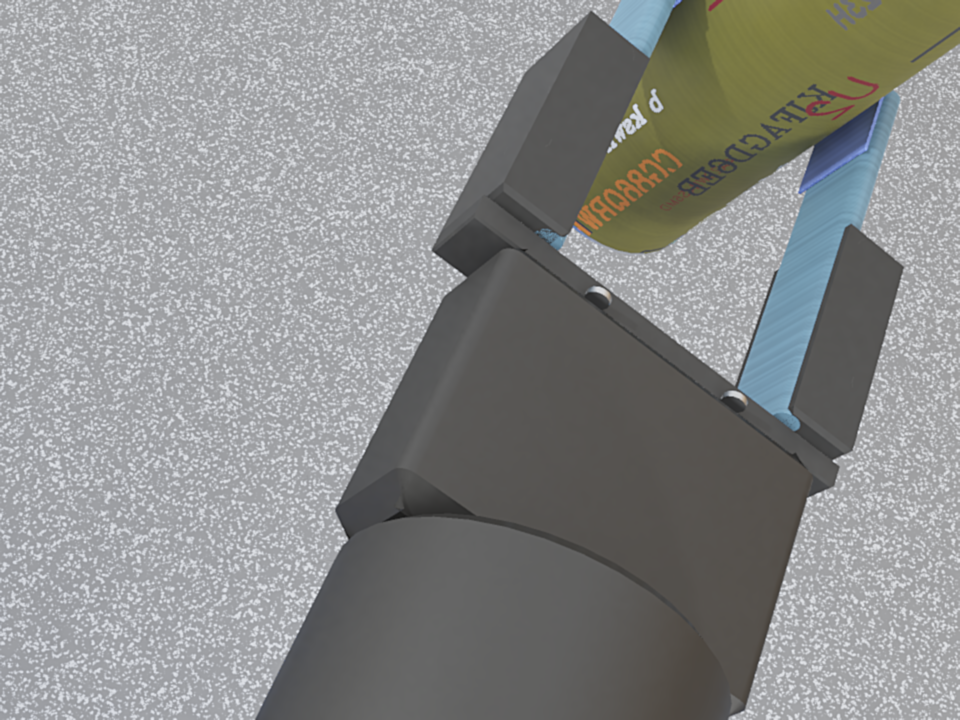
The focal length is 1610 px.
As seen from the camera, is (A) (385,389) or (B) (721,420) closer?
(B) (721,420)

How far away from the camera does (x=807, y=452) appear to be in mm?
315

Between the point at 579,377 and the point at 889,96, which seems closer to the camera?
the point at 579,377

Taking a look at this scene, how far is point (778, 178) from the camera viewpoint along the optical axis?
1.806 metres

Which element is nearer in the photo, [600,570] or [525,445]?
[600,570]

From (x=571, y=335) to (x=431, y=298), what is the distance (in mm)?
1374

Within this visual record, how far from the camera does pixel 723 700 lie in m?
0.256

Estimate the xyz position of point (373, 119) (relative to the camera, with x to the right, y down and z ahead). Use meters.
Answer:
(-0.119, -0.268, 1.792)

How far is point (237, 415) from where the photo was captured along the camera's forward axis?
1.553 m

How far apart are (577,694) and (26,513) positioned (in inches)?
51.67

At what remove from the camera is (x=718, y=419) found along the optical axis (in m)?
0.299

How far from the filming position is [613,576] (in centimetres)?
24.4

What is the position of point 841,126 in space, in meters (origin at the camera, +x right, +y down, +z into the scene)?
(0.084, -0.054, 0.376)

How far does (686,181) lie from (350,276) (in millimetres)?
1298

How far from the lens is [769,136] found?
0.361 m

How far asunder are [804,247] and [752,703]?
1149 millimetres

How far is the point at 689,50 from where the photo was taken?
0.355 meters

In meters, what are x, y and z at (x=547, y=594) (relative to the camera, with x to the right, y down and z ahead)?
(0.010, 0.035, 0.239)

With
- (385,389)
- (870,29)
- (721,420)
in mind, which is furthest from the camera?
(385,389)

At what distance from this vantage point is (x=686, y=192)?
0.383 m

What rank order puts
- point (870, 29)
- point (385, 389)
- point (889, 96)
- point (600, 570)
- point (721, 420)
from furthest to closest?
point (385, 389) → point (889, 96) → point (870, 29) → point (721, 420) → point (600, 570)

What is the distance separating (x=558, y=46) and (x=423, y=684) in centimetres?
15.0
